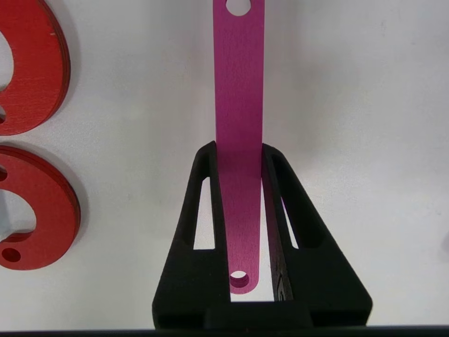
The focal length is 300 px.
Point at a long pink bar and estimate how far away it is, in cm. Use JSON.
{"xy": [238, 29], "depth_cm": 10.5}
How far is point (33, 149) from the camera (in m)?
0.15
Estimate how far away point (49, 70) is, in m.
0.13
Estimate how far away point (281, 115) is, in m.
0.15
